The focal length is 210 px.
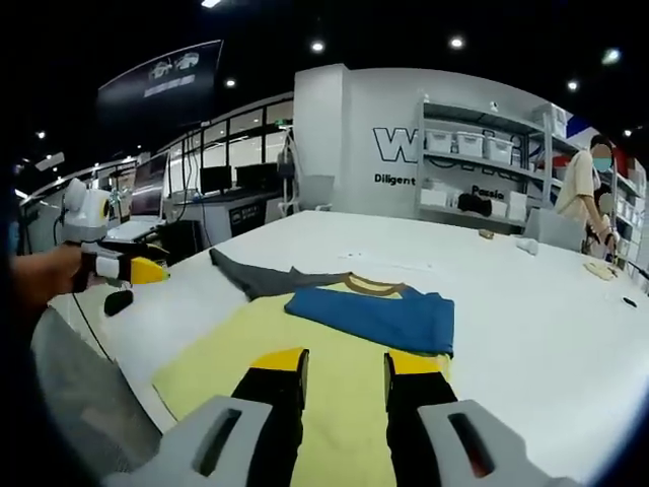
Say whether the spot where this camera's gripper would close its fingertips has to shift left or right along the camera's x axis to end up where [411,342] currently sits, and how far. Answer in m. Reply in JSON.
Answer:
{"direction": "right", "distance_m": 0.095}

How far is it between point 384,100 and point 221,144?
138.35 inches

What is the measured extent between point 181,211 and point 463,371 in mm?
3115

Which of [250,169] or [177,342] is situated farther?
[250,169]

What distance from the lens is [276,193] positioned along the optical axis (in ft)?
8.513

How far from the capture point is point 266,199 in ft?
8.135

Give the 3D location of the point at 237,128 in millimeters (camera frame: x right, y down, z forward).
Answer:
(-2014, -2577, 3460)

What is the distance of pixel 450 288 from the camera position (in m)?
0.428

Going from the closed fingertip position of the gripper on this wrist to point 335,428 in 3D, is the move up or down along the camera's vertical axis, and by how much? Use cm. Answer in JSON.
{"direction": "down", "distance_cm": 12.3}

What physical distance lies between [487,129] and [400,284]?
274.0cm

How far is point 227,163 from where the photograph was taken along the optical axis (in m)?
3.808

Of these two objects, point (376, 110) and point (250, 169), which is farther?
point (250, 169)

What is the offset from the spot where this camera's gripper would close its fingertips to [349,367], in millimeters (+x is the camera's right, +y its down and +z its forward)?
(5, 89, 120)

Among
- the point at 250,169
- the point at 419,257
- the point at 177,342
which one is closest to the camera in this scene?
the point at 177,342

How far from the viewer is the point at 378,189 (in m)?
2.626

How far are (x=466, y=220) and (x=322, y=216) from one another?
1997 millimetres

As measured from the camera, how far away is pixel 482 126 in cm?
181.3

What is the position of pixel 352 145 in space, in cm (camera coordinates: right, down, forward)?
(20.3, -143.1, 254.0)

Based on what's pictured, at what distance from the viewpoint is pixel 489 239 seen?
0.795 metres

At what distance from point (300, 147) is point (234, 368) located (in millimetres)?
2762

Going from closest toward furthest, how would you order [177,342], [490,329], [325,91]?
1. [177,342]
2. [490,329]
3. [325,91]

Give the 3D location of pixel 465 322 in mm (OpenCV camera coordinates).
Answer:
(229, 119, 318)

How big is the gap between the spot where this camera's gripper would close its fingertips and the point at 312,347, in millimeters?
178

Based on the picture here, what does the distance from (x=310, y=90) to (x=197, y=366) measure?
3.038 metres

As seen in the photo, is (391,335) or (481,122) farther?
(481,122)

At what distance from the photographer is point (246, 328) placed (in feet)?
1.014

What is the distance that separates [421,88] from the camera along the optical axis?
194.9 cm
